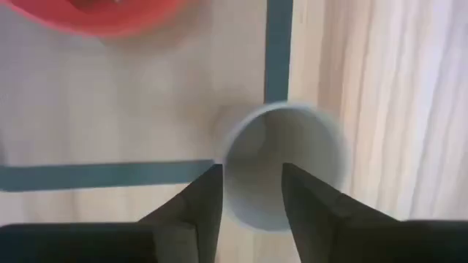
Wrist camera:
Prompt: How far forward until the jaws are level with the white cup?
(A) 11.8 centimeters
(B) 8.2 centimeters
(C) 5.7 centimeters
Response: (A) 11.8 centimeters

Prompt: How far left or right should I steer the arm to line up with the white cup?
(A) 3.2 centimeters to the left
(B) 3.2 centimeters to the right
Response: (B) 3.2 centimeters to the right

